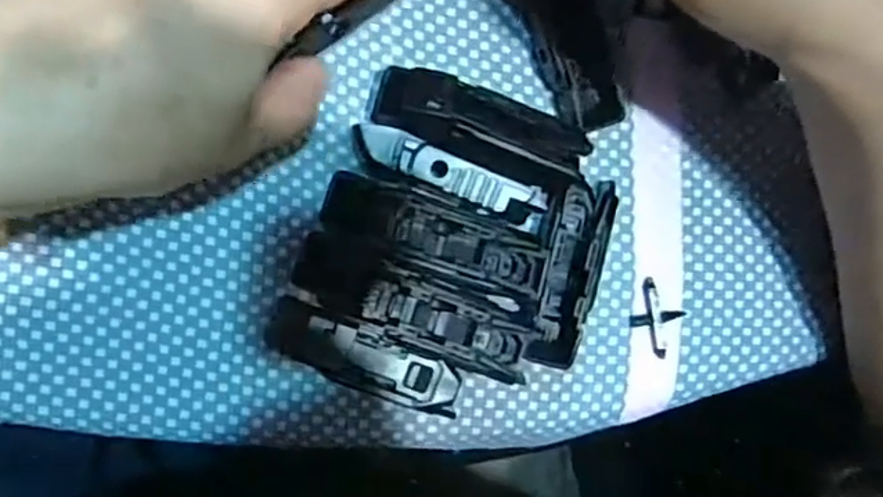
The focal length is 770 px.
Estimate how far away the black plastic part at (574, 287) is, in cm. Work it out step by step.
Endpoints: (608, 182), (546, 367)
Physical size ~ 6.7 cm
Size in pixels = sqrt((608 - 546)**2 + (367 - 182)**2) = 195 px
Depth = focal length * physical size / size in pixels = 770 * 6.7 / 195 = 26.5 cm
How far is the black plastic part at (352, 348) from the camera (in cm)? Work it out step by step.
Endpoints: (269, 321), (455, 403)
Physical size ~ 6.7 cm
Size in pixels = sqrt((455 - 269)**2 + (403 - 321)**2) = 203 px
Depth = focal length * physical size / size in pixels = 770 * 6.7 / 203 = 25.4 cm
